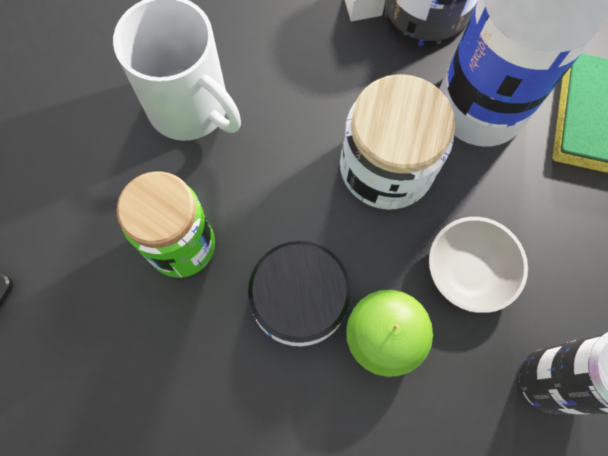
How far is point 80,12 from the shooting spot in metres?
0.608

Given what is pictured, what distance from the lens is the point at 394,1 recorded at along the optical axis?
1.854ft

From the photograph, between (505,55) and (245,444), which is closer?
(505,55)

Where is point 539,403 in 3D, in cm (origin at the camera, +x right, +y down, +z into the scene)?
(18.8, 13.9, 47.7)

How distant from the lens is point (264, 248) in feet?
1.762

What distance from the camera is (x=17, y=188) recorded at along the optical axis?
0.552m

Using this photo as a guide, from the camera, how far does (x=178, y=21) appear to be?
515mm

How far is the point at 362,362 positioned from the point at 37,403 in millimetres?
271

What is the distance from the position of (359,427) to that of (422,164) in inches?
8.66

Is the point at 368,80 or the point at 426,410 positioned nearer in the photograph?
the point at 426,410

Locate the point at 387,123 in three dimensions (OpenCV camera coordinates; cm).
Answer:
(6.6, -8.2, 46.8)

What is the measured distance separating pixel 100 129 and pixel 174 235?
0.199 meters

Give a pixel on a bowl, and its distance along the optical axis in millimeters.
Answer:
(478, 264), 530 millimeters

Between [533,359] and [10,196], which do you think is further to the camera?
[10,196]

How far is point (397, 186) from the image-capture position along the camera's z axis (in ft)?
1.602

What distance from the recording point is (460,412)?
0.497 metres

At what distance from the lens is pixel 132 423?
492 millimetres

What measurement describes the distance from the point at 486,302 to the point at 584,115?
0.200m
